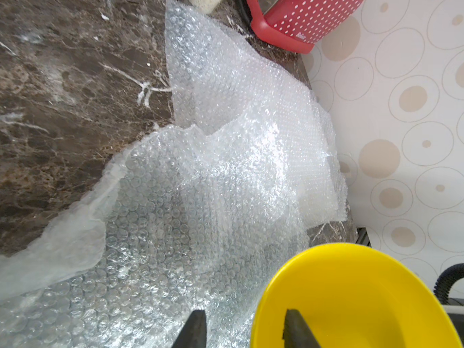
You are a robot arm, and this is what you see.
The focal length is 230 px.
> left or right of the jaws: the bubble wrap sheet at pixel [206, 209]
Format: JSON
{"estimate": "left"}
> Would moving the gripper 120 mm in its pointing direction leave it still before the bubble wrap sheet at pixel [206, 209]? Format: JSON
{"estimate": true}
